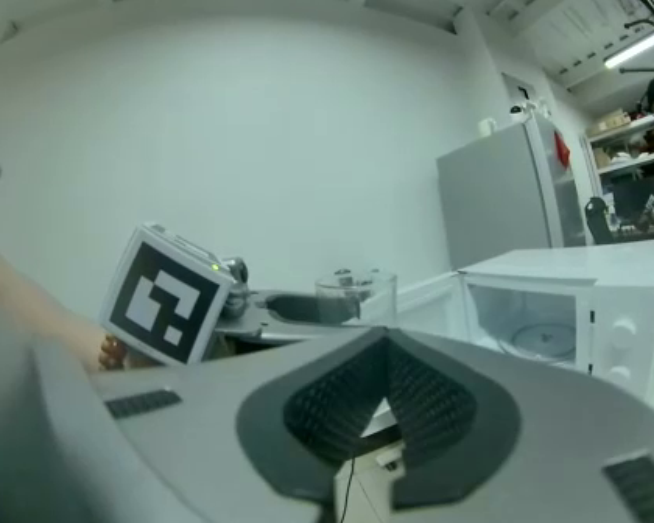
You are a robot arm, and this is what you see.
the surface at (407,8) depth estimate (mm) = 1113
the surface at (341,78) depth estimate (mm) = 1006
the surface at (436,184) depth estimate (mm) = 1127
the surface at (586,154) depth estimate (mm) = 1617
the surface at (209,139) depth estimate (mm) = 929
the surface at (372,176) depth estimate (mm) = 1059
